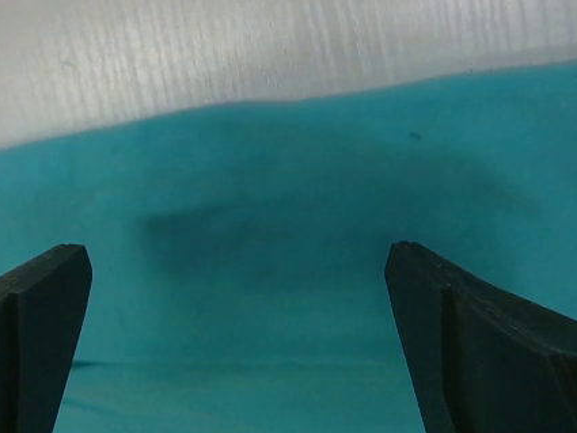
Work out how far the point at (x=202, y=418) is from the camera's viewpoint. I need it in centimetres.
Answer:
Depth: 19.0 cm.
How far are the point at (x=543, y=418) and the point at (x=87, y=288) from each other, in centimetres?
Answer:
It comes to 11.6 cm.
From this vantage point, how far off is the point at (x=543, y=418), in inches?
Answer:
The point at (x=543, y=418) sits about 2.9 in away.
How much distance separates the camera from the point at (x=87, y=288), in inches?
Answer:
5.8 in from the camera.
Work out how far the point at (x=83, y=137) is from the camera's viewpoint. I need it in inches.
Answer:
6.6 in from the camera.
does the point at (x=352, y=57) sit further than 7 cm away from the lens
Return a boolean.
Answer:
True
